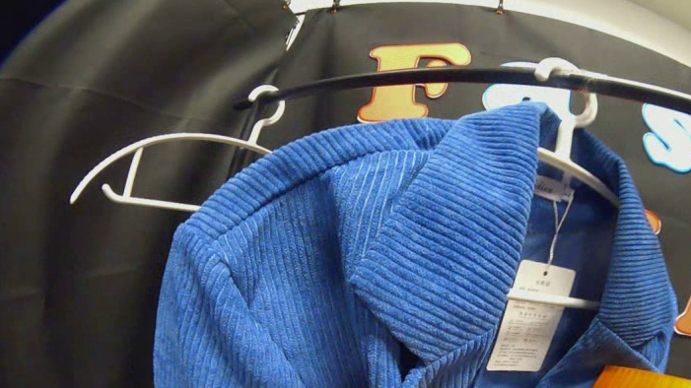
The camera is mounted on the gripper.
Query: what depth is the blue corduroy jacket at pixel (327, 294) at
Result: 0.127 meters
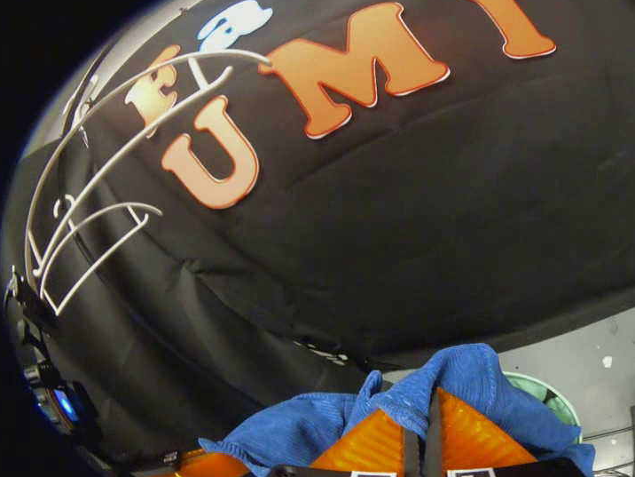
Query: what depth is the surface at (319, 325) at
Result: 0.991 meters
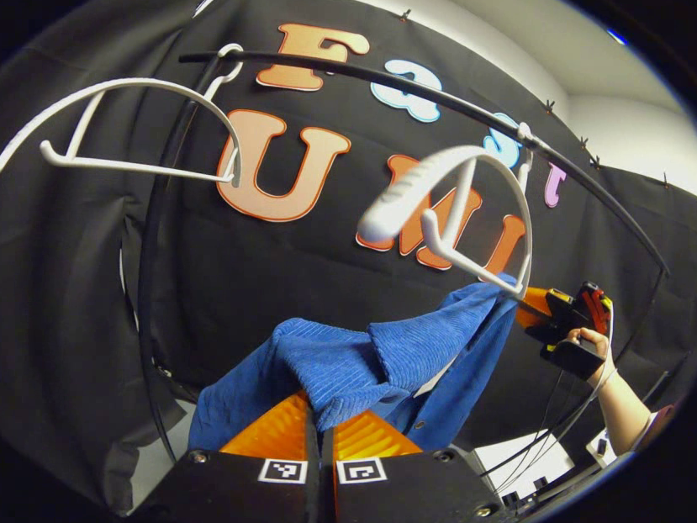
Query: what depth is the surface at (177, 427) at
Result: 0.634 meters
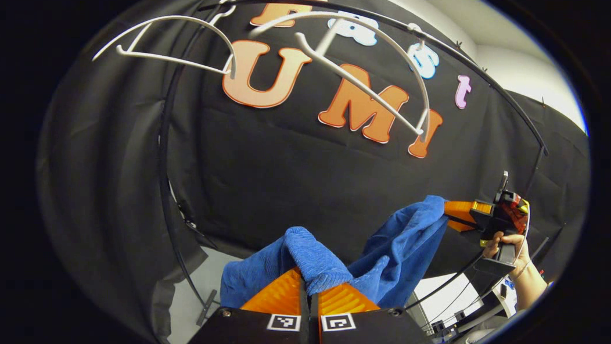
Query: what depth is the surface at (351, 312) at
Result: 0.068 meters
